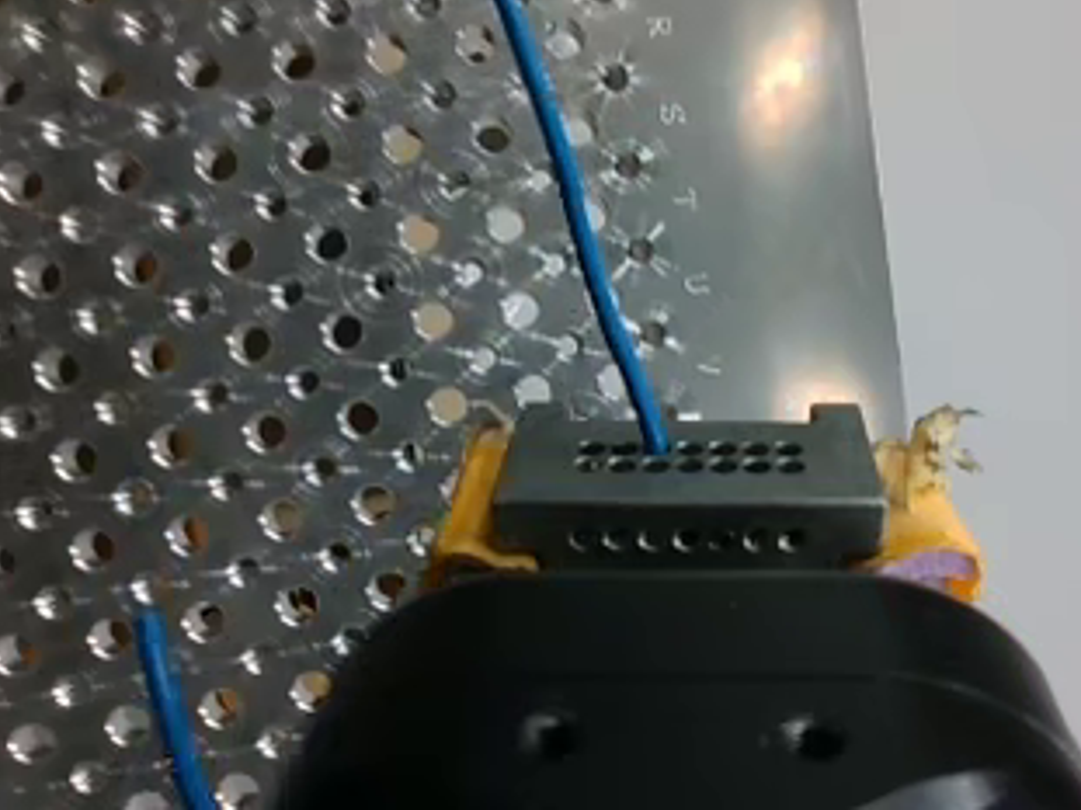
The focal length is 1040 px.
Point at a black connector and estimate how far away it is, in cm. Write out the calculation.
Location: (683, 474)
Edges: (498, 486), (881, 486)
Apparent size = 881 - 498 = 383 px
Physical size ≈ 4.1 cm
Distance from the camera = focal length × physical size / apparent size = 1040 × 4.1 / 383 = 11.1 cm
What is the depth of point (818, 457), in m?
0.116
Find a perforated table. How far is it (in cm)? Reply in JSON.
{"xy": [213, 238], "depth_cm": 23.2}
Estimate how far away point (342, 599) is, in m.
0.242
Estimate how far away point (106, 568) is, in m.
0.232
